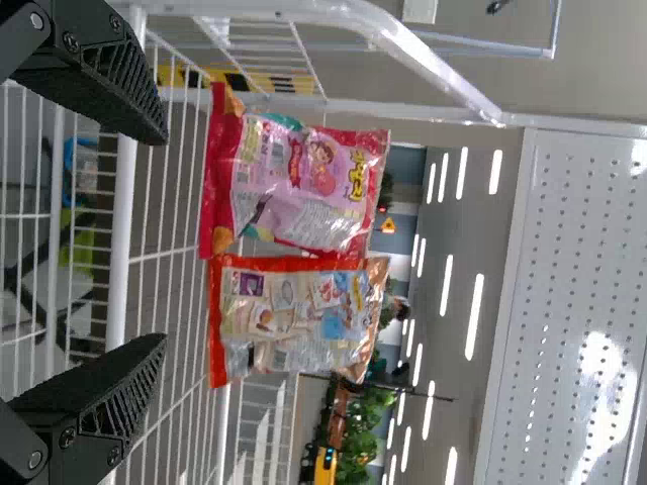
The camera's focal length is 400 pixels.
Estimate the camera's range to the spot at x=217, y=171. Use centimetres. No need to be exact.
40 cm
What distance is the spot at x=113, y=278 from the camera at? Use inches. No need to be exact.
11 in
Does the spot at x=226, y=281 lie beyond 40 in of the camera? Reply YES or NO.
NO
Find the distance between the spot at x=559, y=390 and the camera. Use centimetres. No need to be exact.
49 cm
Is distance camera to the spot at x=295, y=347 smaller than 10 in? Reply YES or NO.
NO
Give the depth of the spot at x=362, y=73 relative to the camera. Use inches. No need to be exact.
59 in
